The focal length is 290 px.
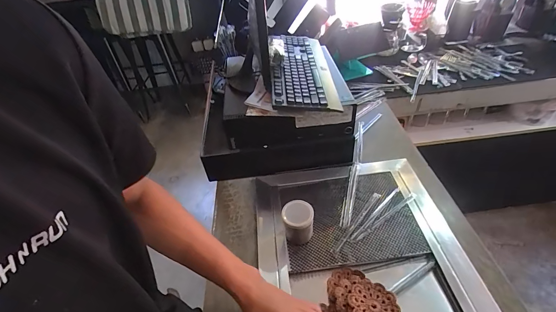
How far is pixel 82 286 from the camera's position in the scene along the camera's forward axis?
192 mm

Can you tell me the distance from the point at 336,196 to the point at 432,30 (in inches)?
40.73

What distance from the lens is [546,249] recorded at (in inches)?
60.15

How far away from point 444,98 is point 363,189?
2.091 ft

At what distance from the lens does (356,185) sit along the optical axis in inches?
30.18

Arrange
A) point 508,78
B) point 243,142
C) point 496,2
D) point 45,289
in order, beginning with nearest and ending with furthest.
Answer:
point 45,289 → point 243,142 → point 508,78 → point 496,2

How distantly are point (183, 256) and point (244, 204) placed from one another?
1.099 feet

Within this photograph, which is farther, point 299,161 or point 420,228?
point 299,161

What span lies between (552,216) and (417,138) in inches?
40.04

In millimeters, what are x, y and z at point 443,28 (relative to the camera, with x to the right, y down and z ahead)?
(737, -571, 1286)

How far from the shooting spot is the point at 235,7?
1364 mm

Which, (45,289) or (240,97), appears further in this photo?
(240,97)

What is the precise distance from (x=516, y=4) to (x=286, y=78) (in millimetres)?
1317

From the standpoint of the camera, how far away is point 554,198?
1.684 m

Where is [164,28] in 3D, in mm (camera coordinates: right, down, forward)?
(-979, -1102, 2489)

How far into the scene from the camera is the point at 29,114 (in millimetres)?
175

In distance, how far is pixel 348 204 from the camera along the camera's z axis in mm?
726

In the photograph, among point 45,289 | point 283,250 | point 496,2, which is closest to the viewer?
point 45,289

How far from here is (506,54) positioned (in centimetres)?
127.5

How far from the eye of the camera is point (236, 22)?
1415 millimetres

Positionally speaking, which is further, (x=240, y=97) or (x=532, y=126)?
(x=532, y=126)

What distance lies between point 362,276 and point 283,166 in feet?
1.149

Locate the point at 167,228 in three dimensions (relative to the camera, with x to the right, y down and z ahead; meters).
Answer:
(-0.161, 0.107, 0.422)
